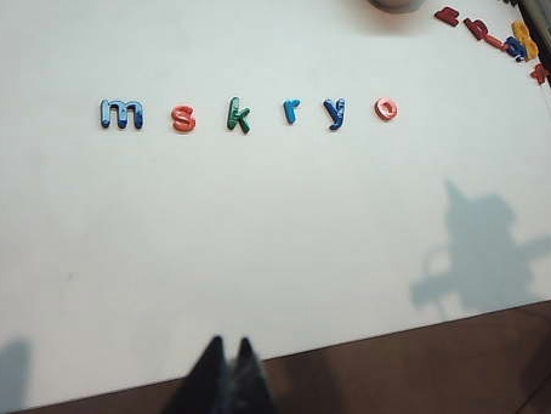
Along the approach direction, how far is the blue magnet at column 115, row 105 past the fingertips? Approximately 35.9 cm
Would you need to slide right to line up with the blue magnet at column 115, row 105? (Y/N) N
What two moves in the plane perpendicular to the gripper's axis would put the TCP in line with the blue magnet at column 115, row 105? Left 13.7 cm, down 12.4 cm
